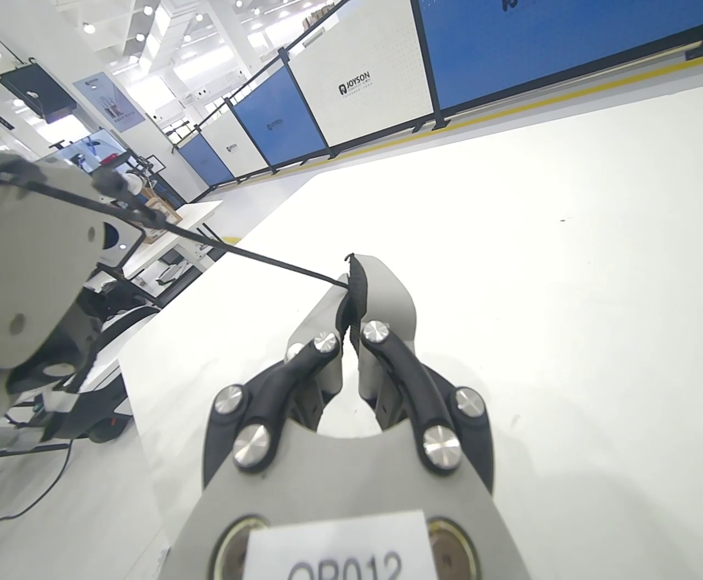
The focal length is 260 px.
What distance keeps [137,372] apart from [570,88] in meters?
2.492

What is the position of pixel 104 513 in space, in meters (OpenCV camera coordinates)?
(-1.138, 1.074, 1.076)

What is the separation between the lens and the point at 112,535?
0.991 m

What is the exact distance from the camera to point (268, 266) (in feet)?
1.316

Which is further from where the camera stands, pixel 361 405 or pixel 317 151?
pixel 317 151

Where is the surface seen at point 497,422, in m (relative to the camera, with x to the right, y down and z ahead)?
(0.082, 0.085, 0.142)

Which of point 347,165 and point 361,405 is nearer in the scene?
point 361,405

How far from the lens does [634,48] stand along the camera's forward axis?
4.385 feet

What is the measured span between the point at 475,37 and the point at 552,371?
2.298 metres

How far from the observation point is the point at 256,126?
3.151m

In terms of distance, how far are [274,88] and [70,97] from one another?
2.863 m

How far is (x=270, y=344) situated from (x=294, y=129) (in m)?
3.233

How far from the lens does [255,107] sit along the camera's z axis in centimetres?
295.2

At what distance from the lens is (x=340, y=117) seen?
8.252ft

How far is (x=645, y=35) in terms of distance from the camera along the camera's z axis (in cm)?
128.5

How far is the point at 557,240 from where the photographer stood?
21.0 centimetres

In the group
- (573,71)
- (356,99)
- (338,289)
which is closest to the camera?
(338,289)

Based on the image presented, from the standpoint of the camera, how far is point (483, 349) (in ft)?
0.572

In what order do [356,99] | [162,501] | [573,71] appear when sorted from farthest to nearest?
[356,99]
[573,71]
[162,501]

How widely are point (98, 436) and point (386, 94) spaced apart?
2.988m

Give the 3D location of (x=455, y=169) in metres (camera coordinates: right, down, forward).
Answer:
(0.146, -0.155, 0.360)

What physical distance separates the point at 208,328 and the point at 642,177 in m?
0.503

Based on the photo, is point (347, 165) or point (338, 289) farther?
point (347, 165)
